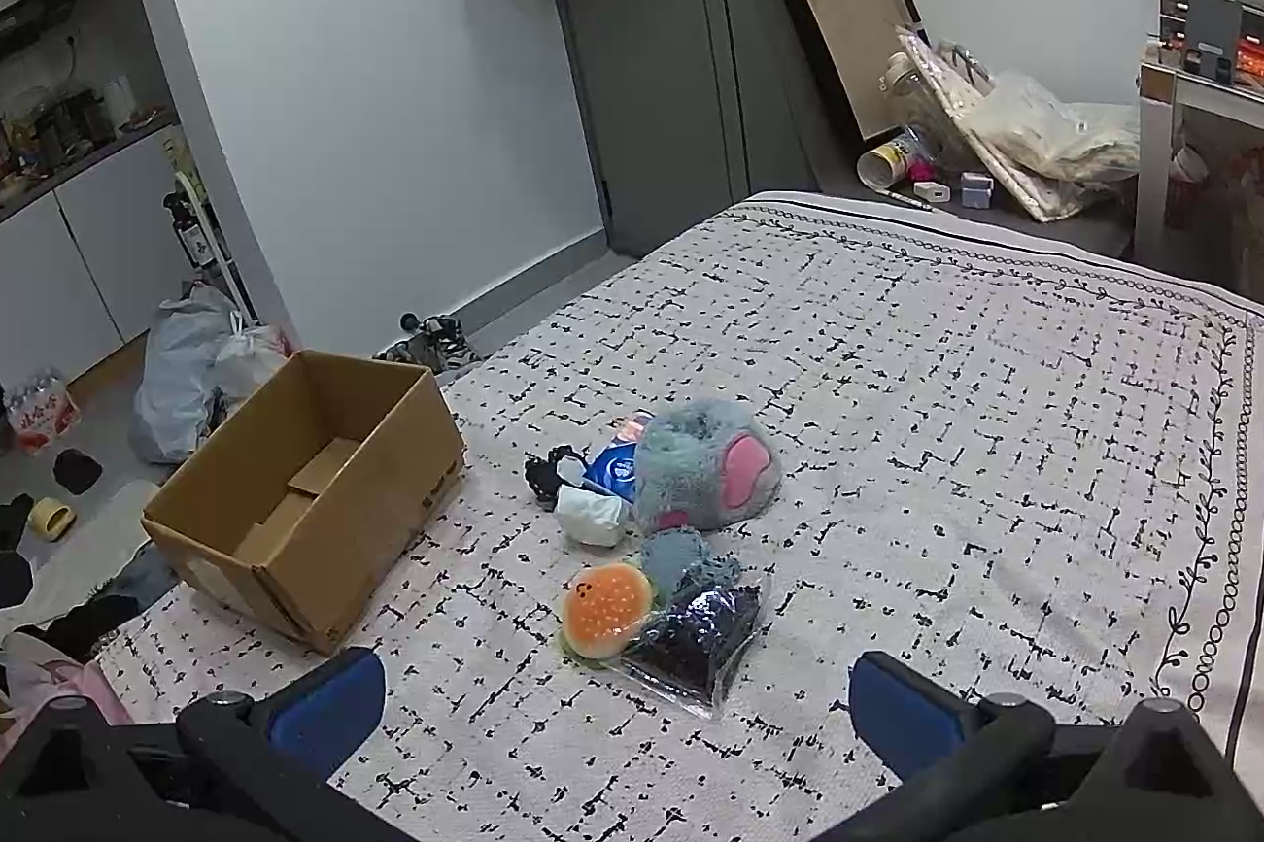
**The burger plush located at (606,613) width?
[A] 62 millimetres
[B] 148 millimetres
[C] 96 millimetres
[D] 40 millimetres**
A

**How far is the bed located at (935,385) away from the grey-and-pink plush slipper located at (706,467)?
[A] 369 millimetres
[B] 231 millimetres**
B

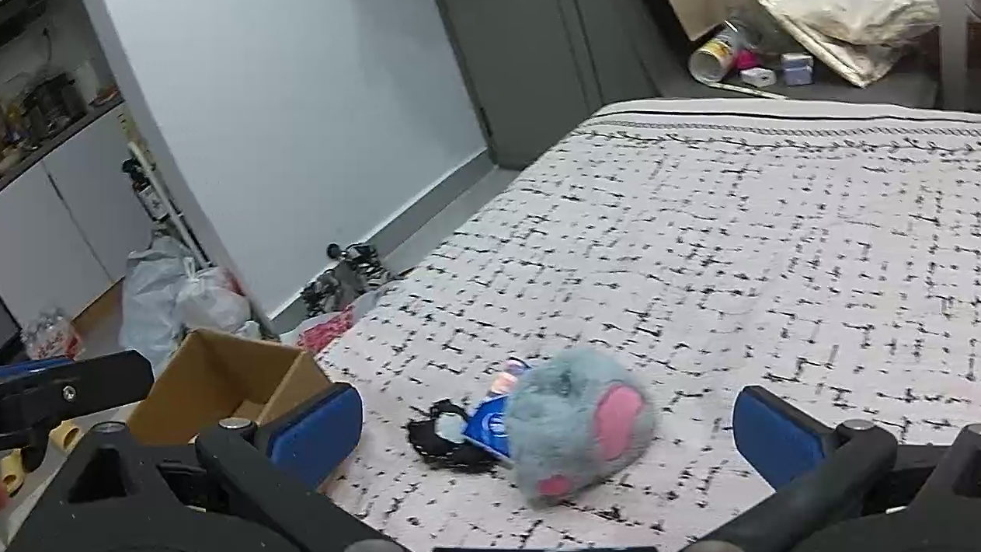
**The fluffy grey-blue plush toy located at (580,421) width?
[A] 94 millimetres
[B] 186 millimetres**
A

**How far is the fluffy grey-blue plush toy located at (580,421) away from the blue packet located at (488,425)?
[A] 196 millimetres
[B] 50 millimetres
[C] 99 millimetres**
C

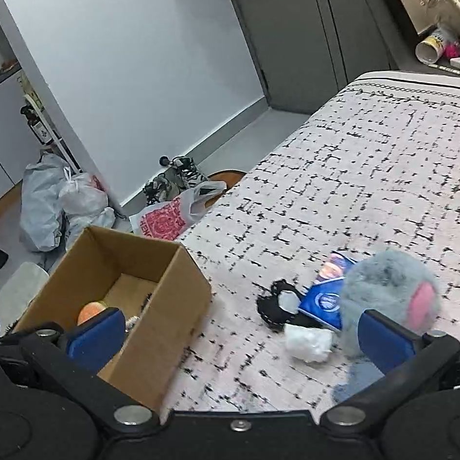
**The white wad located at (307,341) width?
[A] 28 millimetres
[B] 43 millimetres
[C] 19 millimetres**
B

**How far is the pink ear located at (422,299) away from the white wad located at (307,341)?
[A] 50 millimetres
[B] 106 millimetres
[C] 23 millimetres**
B

